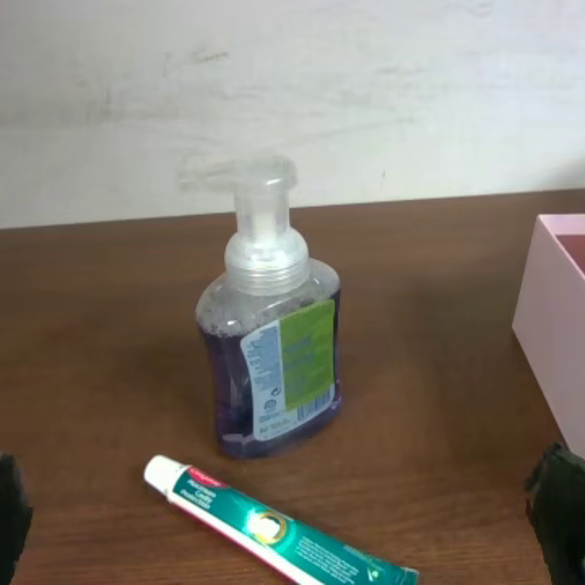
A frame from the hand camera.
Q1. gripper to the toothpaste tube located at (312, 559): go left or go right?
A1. right

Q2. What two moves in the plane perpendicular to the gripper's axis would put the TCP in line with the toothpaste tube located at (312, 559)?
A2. right 1.3 cm; down 14.1 cm

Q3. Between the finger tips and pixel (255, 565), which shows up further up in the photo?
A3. the finger tips

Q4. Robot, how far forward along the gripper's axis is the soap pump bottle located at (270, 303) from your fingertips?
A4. approximately 15.7 cm

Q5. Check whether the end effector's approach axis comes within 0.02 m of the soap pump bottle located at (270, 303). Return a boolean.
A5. false

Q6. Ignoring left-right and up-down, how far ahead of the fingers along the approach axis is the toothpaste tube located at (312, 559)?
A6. approximately 9.0 cm

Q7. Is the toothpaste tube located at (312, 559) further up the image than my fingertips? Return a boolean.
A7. false

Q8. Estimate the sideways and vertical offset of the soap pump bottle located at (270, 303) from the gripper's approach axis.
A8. left 0.6 cm; down 4.5 cm

